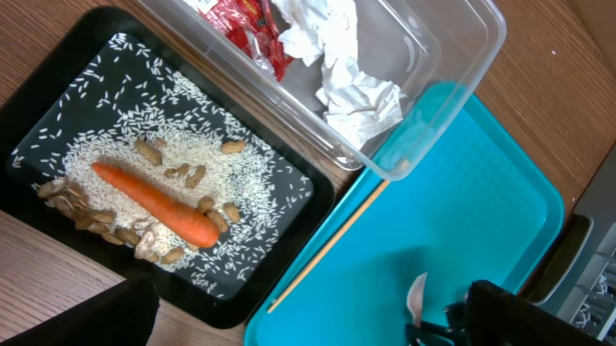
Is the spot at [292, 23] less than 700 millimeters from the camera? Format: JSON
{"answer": true}
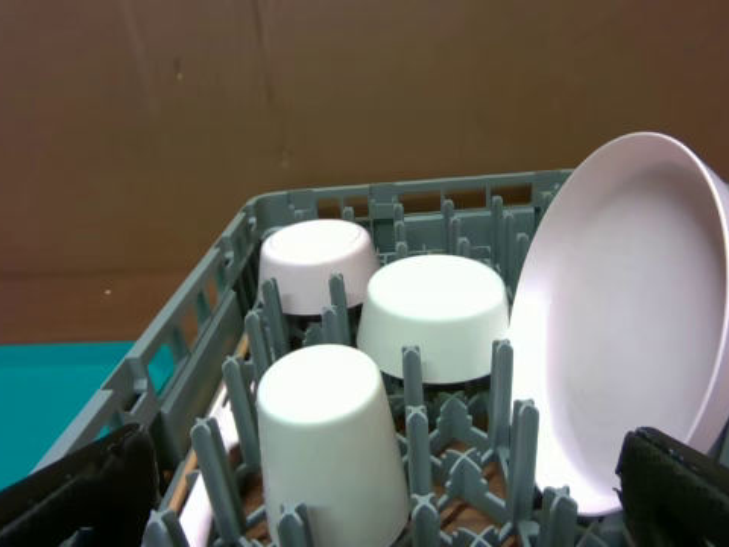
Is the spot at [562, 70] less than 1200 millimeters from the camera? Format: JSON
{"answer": true}
